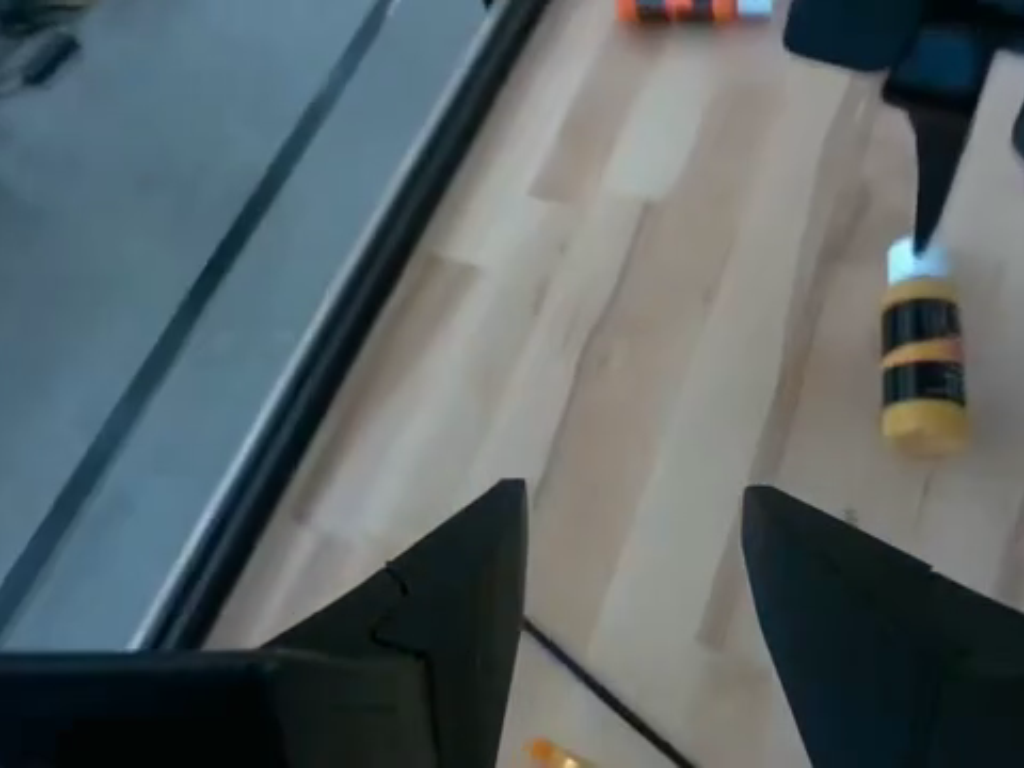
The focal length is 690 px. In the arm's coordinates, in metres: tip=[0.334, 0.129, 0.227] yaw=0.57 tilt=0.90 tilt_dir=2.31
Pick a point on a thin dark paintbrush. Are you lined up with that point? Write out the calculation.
Thin dark paintbrush: at (600, 690)
Spot straight below the gripper: (705, 687)
Error right in the image ≈ -0.044 m
Error up in the image ≈ 0.000 m
Image right, in the arm's axes = (cos(yaw), sin(yaw)) = (cos(0.57), sin(0.57)) = (0.842, 0.540)
Image up, in the arm's axes = (-sin(yaw), cos(yaw)) = (-0.540, 0.842)
Move = error right · image right + error up · image up = -0.044 · (0.842, 0.540) + 0.000 · (-0.540, 0.842) = (-0.037, -0.024) m
Target = tip + move = (0.334, 0.129) + (-0.037, -0.024) = (0.297, 0.105) m
Distance to move = √((-0.037)² + (-0.024)²) = 0.044 m
Lined up (within 0.02 m)? 0.044 ≥ 0.02, so no
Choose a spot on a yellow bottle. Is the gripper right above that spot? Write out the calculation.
Yellow bottle: at (924, 368)
Spot straight below the gripper: (705, 687)
Error right in the image ≈ 0.106 m
Error up in the image ≈ 0.119 m
Image right, in the arm's axes = (cos(yaw), sin(yaw)) = (cos(0.57), sin(0.57)) = (0.842, 0.540)
Image up, in the arm's axes = (-sin(yaw), cos(yaw)) = (-0.540, 0.842)
Move = error right · image right + error up · image up = 0.106 · (0.842, 0.540) + 0.119 · (-0.540, 0.842) = (0.025, 0.157) m
Target = tip + move = (0.334, 0.129) + (0.025, 0.157) = (0.359, 0.286) m
Distance to move = √(0.025² + 0.157²) = 0.159 m
Lined up (within 0.02 m)? 0.159 ≥ 0.02, so no
